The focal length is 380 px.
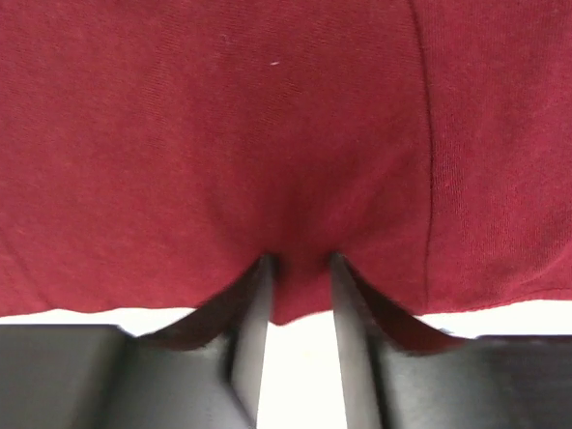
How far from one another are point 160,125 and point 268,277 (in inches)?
2.37

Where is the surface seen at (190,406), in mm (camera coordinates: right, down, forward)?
(-13, 27, 53)

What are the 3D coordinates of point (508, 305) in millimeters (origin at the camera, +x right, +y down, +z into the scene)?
(99, 41, 163)

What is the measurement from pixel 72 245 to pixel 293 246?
83 millimetres

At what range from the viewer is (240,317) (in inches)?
3.35

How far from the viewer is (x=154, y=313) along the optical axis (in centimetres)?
16.9

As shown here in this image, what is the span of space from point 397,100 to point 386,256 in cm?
6.1

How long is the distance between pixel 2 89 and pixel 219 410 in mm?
114

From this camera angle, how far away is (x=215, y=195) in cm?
13.3

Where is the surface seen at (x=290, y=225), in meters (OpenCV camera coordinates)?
(0.002, 0.004, 0.139)

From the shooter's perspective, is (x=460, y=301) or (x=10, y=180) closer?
(x=10, y=180)

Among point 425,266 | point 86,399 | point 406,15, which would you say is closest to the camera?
point 86,399

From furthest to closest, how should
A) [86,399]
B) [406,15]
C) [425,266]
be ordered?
1. [425,266]
2. [406,15]
3. [86,399]

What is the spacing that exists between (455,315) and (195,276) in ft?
0.380

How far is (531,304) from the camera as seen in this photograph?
0.541 ft

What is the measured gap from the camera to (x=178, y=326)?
0.080m

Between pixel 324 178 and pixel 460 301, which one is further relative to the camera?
pixel 460 301

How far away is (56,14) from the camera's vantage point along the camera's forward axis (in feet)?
0.336

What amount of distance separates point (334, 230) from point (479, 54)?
0.235 ft

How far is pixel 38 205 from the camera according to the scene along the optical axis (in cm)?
13.6

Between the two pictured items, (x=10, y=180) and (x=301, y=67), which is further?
(x=10, y=180)

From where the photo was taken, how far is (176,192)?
5.20 inches

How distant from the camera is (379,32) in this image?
0.097 m
